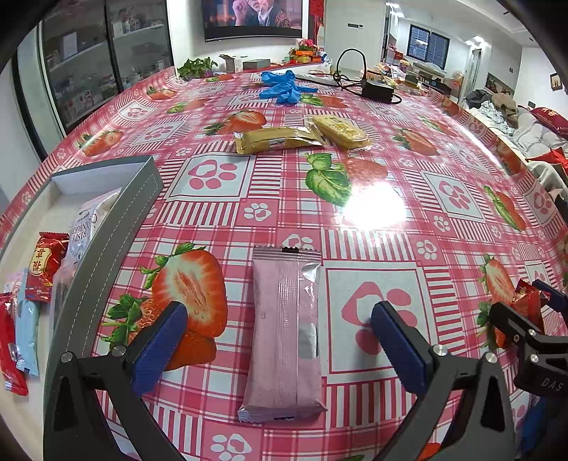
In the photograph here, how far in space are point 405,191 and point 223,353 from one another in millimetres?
192

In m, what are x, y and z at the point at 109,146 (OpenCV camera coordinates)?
(-0.277, -0.156, 0.252)

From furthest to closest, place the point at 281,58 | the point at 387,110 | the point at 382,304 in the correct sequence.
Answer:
the point at 281,58 > the point at 387,110 > the point at 382,304

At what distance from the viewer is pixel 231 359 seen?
0.096 meters

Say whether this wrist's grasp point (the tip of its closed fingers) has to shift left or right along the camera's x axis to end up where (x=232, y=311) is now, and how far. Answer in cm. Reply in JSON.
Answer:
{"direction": "left", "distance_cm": 2.5}

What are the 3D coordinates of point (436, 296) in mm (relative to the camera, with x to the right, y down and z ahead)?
(103, 36, 112)

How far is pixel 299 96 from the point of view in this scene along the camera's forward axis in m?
0.322

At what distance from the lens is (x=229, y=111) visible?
28.5 cm

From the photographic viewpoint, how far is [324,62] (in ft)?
8.541

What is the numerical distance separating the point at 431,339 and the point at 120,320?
7.45 inches

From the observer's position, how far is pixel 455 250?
0.438ft

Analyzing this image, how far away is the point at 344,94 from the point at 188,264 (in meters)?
0.440

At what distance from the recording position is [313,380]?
0.079m

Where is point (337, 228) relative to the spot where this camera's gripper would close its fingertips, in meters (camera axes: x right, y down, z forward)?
(0.040, -0.044, 0.015)

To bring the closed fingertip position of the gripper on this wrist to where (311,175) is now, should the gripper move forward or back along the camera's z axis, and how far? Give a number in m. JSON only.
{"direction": "forward", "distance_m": 0.051}

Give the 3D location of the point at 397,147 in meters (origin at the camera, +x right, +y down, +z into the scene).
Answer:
(0.148, -0.118, 0.225)

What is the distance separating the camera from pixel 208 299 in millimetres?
115

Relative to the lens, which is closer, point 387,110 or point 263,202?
point 263,202

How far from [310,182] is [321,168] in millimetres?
25

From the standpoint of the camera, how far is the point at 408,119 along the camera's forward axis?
0.997 ft

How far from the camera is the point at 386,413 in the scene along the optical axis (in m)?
0.075

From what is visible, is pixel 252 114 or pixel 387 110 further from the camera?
pixel 387 110

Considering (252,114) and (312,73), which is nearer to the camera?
(252,114)

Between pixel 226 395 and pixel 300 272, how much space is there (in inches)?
2.96

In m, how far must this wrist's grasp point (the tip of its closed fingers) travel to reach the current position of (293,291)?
0.026

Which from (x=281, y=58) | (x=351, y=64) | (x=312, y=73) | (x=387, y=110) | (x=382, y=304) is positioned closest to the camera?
(x=382, y=304)

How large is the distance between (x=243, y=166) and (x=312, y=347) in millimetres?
162
